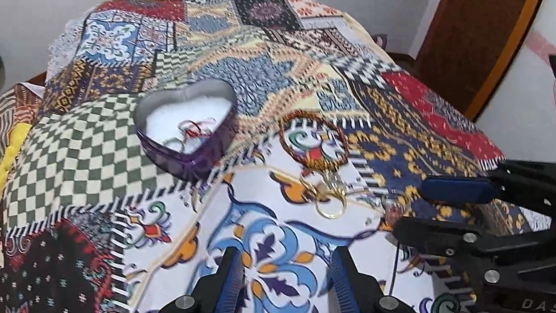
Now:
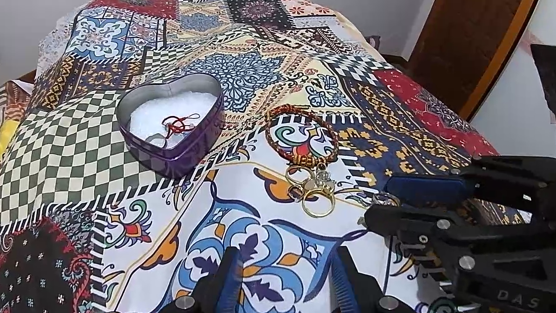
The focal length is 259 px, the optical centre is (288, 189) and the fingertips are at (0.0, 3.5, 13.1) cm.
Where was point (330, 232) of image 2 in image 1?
[341, 232]
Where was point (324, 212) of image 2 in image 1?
[336, 213]
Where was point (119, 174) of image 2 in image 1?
[136, 176]
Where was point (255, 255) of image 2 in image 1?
[272, 253]
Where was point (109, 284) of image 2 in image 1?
[131, 283]
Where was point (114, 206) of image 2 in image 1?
[132, 208]
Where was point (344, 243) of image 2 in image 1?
[354, 243]
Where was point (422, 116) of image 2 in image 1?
[429, 118]
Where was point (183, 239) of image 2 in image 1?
[203, 239]
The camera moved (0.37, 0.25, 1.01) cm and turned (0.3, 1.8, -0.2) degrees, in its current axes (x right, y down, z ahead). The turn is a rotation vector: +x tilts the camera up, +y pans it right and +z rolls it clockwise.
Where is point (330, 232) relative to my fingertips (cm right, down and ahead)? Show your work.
Same point in image 1: (341, 232)
Lens distortion: small
With the camera's turn undone = (341, 232) rotated by (-0.3, -1.8, 0.2) degrees = (332, 233)
Shift in x = 332 − 330 = 2 px, too small to triangulate
Depth by eye ≈ 14.2 cm
Right of the camera = (x − centre x) × depth / focal length = (330 − 288) × 14.2 / 259 = 2.3 cm
Down from the camera = (y − centre y) × depth / focal length = (232 − 189) × 14.2 / 259 = 2.4 cm
From the fingertips = (right, down, depth) − fingertips = (2.3, 2.4, 14.2) − (0.0, 3.5, 13.1) = (2.3, -1.1, 1.1) cm
Between the fingers? maybe
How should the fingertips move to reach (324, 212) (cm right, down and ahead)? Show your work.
Same point in image 1: (336, 213)
Lens distortion: small
With the camera's turn undone = (336, 213) rotated by (-0.3, -1.8, 0.2) degrees = (328, 214)
Shift in x = 328 − 324 = 4 px, too small to triangulate
Depth by eye ≈ 15.1 cm
Right of the camera = (x − centre x) × depth / focal length = (324 − 288) × 15.1 / 259 = 2.1 cm
Down from the camera = (y − centre y) × depth / focal length = (212 − 189) × 15.1 / 259 = 1.3 cm
From the fingertips = (right, down, depth) − fingertips = (2.1, 1.3, 15.1) − (0.0, 3.5, 13.1) = (2.1, -2.2, 2.0) cm
Between the fingers? no
